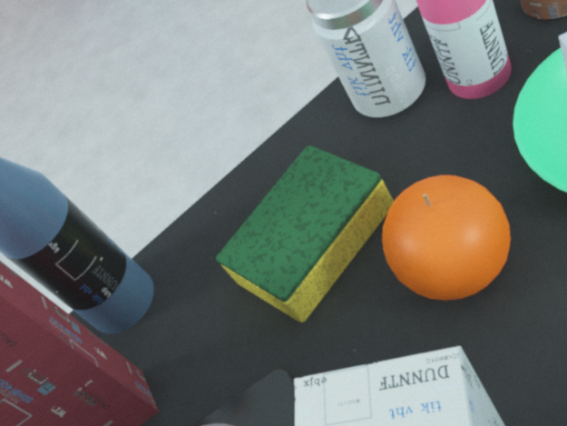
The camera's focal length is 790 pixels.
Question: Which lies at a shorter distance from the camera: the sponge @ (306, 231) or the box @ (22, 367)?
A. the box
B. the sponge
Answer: A

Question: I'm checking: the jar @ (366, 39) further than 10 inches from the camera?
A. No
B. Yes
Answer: B

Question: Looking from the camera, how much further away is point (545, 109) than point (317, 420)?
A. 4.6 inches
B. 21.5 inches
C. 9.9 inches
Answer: C

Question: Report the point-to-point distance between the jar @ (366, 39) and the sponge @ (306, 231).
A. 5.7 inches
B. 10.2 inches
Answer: A

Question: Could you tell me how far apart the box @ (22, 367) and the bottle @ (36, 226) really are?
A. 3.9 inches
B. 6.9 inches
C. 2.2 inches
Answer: A

